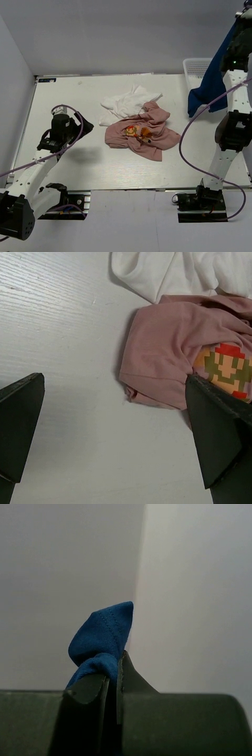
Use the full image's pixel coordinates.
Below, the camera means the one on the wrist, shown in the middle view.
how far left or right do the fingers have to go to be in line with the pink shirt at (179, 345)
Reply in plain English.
The side offset from the fingertips to the pink shirt at (179, 345) works out to 7.2 cm to the right.

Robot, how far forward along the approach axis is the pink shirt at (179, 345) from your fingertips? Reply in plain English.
For the fingertips to be even with the pink shirt at (179, 345), the arm must advance 11.5 cm.

